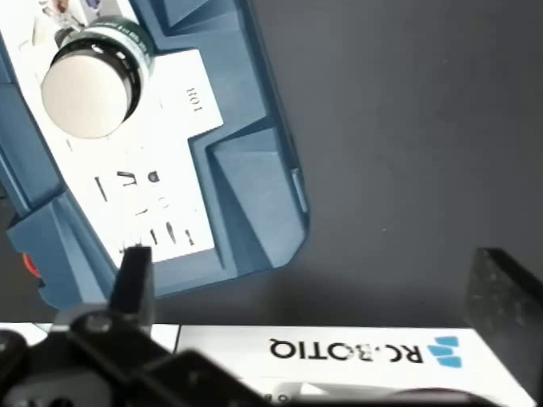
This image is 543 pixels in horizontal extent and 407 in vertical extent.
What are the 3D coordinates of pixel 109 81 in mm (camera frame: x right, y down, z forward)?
(-99, -75, 350)

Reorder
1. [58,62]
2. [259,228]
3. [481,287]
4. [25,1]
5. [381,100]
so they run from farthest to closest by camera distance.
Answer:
[381,100] > [259,228] > [25,1] > [58,62] > [481,287]

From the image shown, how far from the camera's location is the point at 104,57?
351 millimetres

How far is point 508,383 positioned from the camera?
0.634 meters

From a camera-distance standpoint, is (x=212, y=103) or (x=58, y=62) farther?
(x=212, y=103)

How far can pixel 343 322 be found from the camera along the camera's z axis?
2.265 feet

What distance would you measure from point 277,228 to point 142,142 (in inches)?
5.62

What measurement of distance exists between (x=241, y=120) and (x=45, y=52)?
0.169 meters

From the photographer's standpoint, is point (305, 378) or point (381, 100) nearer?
point (381, 100)

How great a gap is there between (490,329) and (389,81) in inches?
17.35

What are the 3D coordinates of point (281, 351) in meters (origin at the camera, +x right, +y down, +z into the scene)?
(0.010, 0.164, 0.657)

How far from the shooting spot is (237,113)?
19.02 inches

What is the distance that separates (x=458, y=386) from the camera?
0.627 meters

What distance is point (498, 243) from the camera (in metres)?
0.650

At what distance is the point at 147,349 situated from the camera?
0.104 m

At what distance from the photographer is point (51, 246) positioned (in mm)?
537

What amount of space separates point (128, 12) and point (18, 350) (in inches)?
15.39

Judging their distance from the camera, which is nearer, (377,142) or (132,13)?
(132,13)

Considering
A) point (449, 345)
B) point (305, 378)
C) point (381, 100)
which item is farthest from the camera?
point (449, 345)

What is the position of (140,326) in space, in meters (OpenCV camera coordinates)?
(-0.028, 0.026, 0.123)

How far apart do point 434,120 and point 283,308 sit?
10.33 inches

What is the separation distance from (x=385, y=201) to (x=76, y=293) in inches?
12.86

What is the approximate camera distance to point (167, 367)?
0.302 feet
